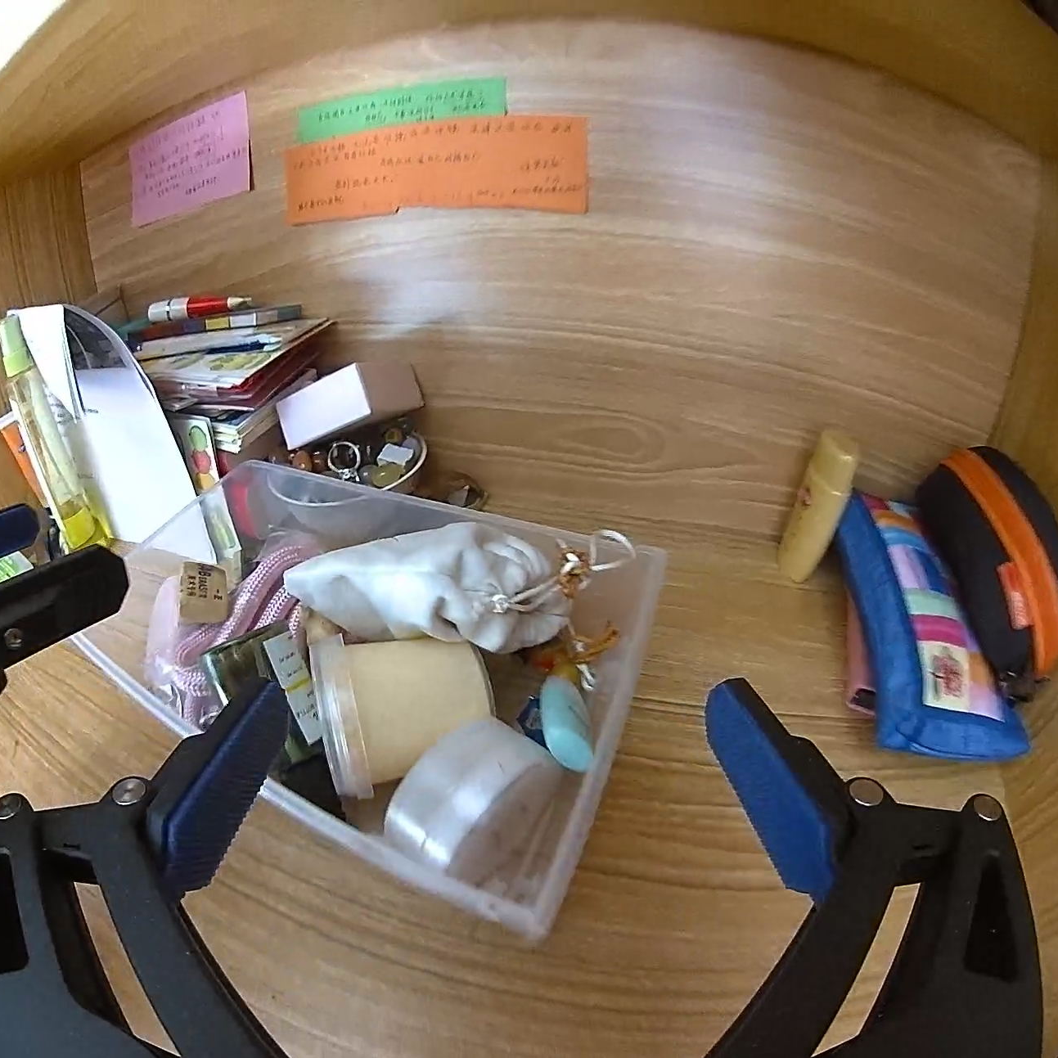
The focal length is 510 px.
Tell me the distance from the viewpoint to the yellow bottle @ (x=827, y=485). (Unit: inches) approx. 10.1 inches
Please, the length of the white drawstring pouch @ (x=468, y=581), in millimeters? approx. 123 millimeters
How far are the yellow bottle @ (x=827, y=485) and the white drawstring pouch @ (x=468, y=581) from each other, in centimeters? approx. 22.9 centimeters
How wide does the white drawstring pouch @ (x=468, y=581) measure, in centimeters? approx. 4.0 centimeters
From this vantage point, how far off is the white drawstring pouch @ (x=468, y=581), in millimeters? approx. 182 millimeters
